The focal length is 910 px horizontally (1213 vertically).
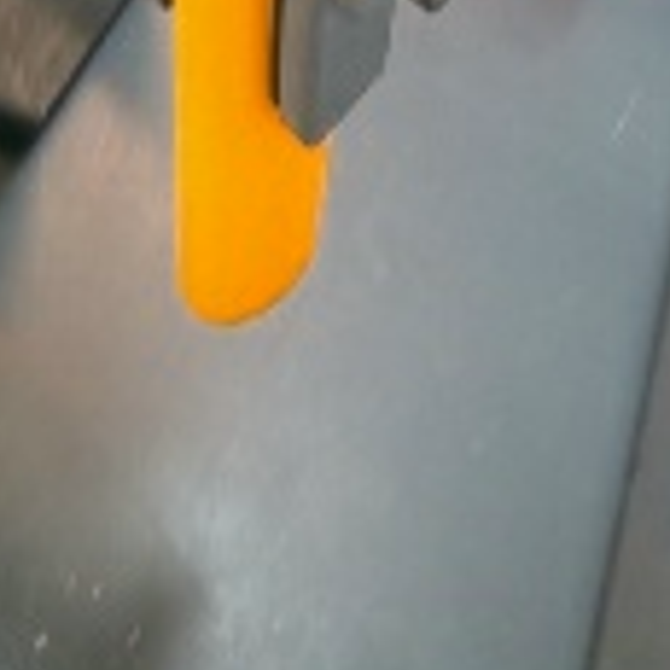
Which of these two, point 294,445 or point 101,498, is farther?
point 294,445

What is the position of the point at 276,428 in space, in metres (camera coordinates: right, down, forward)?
(-0.018, 0.021, 0.278)

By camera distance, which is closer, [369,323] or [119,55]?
[369,323]

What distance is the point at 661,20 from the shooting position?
394 mm

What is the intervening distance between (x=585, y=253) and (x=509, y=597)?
104 mm

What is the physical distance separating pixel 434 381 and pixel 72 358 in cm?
11.3

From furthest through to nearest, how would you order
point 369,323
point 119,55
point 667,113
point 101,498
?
point 667,113 > point 119,55 > point 369,323 > point 101,498

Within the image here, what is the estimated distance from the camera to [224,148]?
155 mm

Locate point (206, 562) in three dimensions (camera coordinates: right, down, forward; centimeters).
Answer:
(-3.6, 4.7, 25.7)

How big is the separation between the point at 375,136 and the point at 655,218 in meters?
0.104

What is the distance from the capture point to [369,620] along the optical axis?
26.2 centimetres

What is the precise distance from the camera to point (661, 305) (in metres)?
0.331

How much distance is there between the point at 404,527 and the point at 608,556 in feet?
0.203

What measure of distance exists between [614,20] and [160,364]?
9.02 inches

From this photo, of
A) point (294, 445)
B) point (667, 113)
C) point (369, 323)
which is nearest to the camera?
point (294, 445)

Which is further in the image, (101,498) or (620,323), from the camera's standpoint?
(620,323)

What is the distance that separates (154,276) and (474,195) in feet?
0.389

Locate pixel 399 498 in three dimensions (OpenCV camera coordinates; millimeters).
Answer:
(18, 35, 278)

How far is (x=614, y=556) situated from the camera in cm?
28.8

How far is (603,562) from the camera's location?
286 millimetres

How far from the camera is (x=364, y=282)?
306 millimetres

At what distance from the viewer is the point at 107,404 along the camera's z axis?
26.7 cm

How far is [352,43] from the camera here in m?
0.138
